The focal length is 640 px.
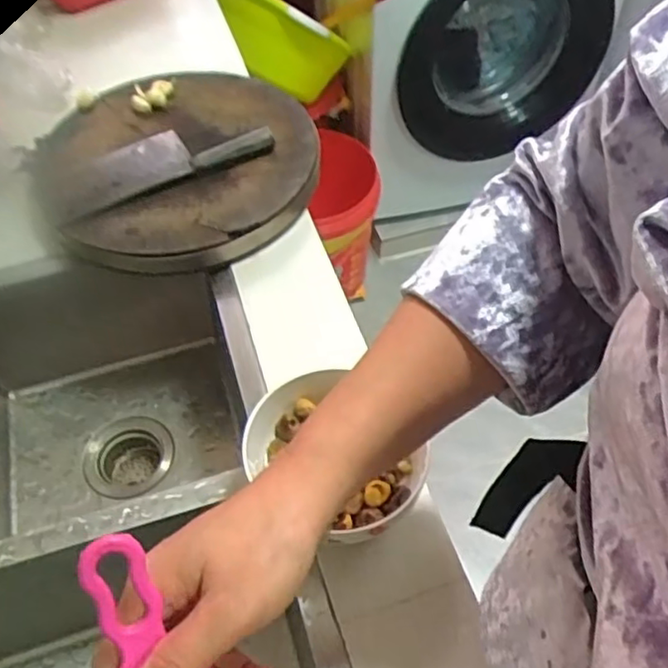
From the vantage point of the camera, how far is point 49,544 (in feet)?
1.772

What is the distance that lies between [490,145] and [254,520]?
1448 mm

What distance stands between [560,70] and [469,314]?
1.416 meters

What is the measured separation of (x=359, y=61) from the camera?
1.363 meters

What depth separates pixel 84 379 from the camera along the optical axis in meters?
0.845

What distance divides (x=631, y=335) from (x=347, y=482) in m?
0.140

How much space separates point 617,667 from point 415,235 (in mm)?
1558

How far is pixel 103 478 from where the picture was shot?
30.46 inches

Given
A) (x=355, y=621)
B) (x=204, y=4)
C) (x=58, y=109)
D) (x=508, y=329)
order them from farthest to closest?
(x=204, y=4), (x=58, y=109), (x=355, y=621), (x=508, y=329)

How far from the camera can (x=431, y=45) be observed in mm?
1370

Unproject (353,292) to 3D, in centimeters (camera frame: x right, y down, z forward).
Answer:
(4.9, -10.3, 159.8)

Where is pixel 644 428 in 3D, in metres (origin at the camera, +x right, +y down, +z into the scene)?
(0.117, 0.035, 0.240)

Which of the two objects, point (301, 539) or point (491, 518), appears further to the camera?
point (491, 518)

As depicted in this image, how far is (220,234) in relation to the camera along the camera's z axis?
2.273 feet

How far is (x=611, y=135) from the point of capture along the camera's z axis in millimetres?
276

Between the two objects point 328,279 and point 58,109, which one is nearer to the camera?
point 328,279

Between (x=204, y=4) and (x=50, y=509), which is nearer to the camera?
(x=50, y=509)

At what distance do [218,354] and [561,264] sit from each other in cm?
61.1

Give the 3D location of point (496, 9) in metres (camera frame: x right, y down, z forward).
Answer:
(0.357, -0.711, 1.396)

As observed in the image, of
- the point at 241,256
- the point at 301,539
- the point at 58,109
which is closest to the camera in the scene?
the point at 301,539

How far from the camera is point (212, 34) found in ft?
3.925

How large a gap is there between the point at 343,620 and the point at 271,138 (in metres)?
0.535

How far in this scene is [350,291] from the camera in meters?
1.588
